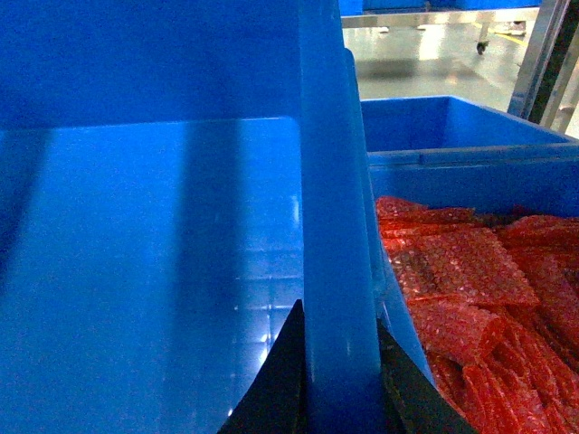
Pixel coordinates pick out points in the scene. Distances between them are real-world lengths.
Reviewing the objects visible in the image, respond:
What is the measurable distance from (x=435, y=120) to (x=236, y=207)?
2.457ft

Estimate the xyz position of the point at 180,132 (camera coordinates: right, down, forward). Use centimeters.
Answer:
(-9.8, -7.7, 30.4)

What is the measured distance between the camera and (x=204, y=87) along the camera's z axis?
28.2 cm

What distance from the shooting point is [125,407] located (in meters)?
0.213

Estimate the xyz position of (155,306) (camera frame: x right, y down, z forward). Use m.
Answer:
(-0.096, 0.056, 0.245)

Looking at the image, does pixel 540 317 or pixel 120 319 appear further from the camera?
pixel 540 317

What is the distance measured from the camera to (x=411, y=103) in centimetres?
85.8

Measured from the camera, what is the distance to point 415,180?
479 mm

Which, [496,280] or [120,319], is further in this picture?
[496,280]

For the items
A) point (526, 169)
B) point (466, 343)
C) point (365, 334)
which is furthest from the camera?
point (526, 169)

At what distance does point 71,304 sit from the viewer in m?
0.249

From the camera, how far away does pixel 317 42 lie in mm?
122

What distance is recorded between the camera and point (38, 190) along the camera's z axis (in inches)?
11.54

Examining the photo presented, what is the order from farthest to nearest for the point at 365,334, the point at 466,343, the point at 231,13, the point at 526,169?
the point at 526,169, the point at 466,343, the point at 231,13, the point at 365,334

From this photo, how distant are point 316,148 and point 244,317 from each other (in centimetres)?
16.6

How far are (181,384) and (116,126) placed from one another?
0.224 metres

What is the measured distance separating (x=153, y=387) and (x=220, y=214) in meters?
0.123

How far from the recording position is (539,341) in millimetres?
319

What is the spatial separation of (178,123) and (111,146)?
6.0 centimetres

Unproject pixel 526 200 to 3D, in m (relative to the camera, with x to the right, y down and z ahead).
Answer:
(0.316, -0.033, 0.497)

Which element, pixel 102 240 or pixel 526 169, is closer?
pixel 102 240

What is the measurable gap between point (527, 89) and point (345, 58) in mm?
765

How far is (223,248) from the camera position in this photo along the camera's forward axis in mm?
262
